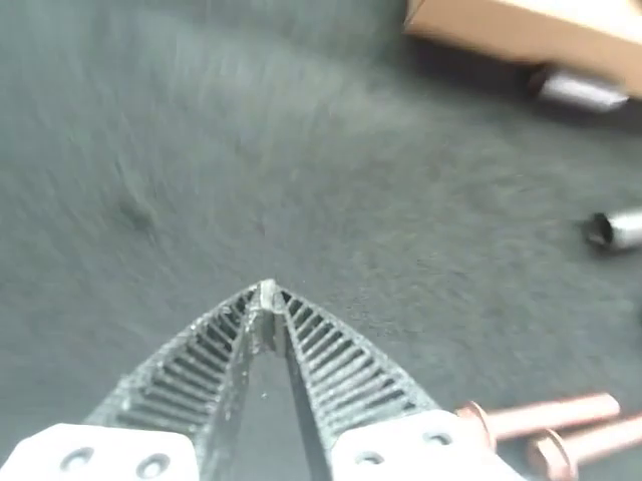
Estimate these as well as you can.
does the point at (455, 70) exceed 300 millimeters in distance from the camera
No
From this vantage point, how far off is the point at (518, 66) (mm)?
It's about 214 millimeters away.
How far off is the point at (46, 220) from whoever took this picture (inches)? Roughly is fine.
Looks like 7 inches.
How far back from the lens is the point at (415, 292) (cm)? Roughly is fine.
Somewhere near 20 centimeters.
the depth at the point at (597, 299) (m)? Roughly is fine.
0.21 meters.
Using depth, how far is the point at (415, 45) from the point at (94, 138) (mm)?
approx 147 millimeters
